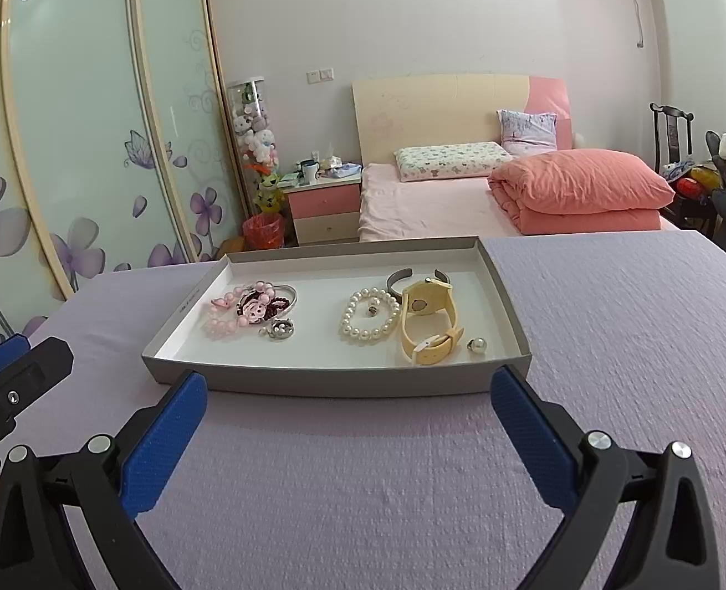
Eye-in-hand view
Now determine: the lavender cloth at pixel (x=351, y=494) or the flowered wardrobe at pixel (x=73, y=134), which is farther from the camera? That would be the flowered wardrobe.
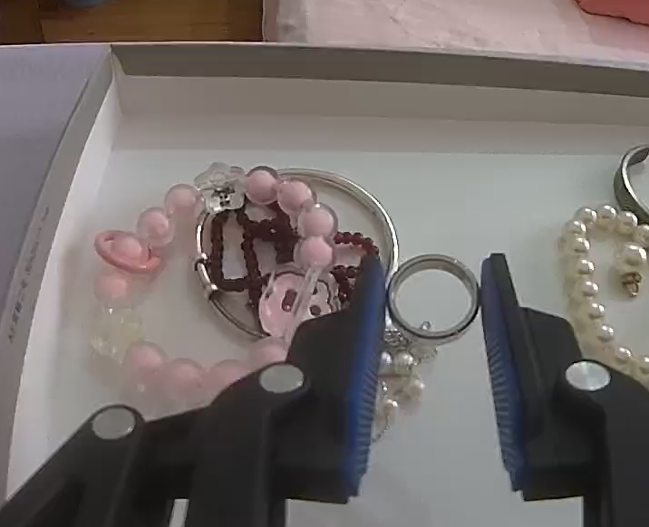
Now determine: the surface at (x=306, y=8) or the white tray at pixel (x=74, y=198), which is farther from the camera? That would be the surface at (x=306, y=8).
